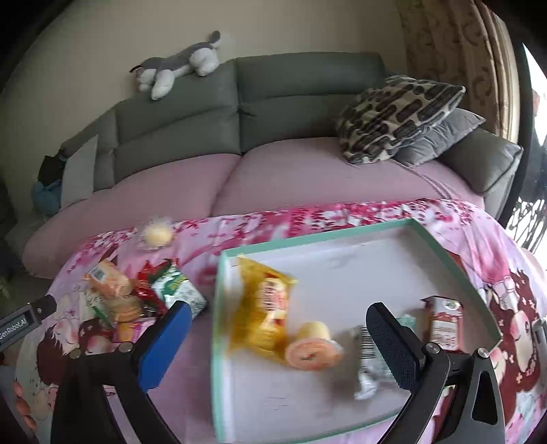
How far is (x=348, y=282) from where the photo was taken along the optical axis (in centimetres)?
24.2

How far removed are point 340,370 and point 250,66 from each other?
1168mm

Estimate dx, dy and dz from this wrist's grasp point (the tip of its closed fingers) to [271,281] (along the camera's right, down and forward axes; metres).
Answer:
(-0.006, 0.001, 0.066)

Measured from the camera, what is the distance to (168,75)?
0.730m

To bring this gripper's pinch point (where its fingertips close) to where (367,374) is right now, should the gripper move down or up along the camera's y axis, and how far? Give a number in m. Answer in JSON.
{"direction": "down", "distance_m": 0.070}

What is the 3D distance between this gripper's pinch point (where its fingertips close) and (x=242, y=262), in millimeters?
99

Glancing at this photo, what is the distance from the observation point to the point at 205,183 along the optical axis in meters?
0.605

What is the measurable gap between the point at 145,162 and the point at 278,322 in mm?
1077

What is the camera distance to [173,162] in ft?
2.755

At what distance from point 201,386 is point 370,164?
1.875 ft

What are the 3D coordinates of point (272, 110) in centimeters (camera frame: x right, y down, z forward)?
(-1.8, -57.6, 80.3)

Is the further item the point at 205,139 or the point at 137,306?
the point at 205,139

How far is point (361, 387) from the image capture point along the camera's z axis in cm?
13.1

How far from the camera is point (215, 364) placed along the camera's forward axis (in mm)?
158

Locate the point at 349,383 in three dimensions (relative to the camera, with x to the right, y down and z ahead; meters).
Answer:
(0.066, 0.130, 0.151)

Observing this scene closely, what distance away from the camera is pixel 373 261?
0.263m

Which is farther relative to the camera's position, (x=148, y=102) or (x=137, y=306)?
(x=148, y=102)

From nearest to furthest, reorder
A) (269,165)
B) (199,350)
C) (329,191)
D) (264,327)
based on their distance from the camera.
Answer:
(264,327) < (199,350) < (329,191) < (269,165)

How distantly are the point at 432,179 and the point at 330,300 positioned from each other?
462 millimetres

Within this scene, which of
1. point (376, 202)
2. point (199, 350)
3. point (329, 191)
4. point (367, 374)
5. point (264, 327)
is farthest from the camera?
point (329, 191)

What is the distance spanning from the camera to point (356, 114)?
505 mm

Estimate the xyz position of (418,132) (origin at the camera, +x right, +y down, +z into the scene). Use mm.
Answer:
(368, -283, 400)

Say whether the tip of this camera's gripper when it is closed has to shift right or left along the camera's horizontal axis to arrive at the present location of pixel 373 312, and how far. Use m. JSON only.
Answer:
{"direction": "right", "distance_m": 0.048}

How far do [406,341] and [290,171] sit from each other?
0.500 metres

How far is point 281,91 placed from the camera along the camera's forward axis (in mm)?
800

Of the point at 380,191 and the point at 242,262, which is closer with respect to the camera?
the point at 242,262

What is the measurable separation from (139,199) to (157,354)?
0.665 m
